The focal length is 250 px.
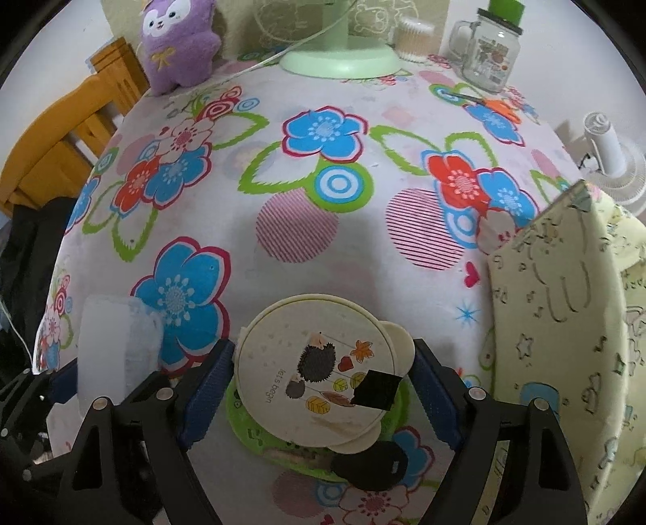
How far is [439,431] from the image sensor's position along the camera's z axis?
0.232ft

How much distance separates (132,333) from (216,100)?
28.0 centimetres

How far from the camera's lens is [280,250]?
15.5 centimetres

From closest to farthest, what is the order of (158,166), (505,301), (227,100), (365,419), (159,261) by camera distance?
(365,419), (505,301), (159,261), (158,166), (227,100)

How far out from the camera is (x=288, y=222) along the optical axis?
0.161 metres

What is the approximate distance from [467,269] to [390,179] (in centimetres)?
8.7

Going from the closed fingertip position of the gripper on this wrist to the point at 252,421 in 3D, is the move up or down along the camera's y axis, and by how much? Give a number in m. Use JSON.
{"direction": "down", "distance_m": 0.042}

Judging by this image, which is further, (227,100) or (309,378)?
(227,100)

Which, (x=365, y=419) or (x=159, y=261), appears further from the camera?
(x=159, y=261)

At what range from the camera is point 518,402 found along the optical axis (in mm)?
86

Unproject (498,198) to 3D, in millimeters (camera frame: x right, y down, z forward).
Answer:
(152, -66, 166)

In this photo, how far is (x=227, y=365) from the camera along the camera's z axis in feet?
0.335

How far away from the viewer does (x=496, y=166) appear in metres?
0.179

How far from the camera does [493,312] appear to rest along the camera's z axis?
13.6cm

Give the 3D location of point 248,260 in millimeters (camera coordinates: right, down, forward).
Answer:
(-46, -10, 154)

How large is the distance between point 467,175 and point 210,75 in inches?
14.93

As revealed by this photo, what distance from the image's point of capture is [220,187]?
17.6 centimetres

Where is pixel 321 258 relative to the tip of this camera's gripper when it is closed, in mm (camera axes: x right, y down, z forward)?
(-1, -47, 23)

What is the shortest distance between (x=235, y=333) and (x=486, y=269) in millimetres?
170

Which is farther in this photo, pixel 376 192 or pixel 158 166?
pixel 158 166

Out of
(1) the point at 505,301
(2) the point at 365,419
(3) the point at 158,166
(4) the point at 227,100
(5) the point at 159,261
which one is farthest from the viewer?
(4) the point at 227,100

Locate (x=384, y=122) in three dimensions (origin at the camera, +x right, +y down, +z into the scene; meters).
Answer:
(0.061, -0.146, 0.198)

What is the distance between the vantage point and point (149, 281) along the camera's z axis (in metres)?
0.151

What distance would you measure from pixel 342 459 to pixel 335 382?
4.6 centimetres

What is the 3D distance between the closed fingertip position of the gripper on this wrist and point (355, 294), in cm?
3.5

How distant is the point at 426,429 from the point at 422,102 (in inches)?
12.11

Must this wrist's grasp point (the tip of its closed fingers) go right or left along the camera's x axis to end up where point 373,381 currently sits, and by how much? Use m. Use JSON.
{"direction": "right", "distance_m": 0.022}
